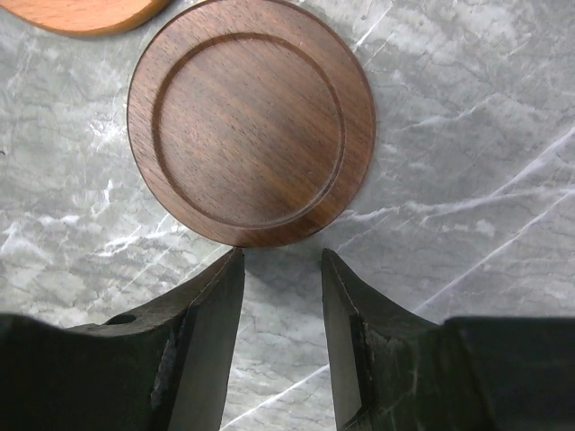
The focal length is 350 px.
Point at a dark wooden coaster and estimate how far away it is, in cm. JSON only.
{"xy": [252, 121], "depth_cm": 12.4}
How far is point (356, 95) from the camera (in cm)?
11.8
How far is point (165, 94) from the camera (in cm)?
12.2
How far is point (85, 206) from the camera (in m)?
0.15
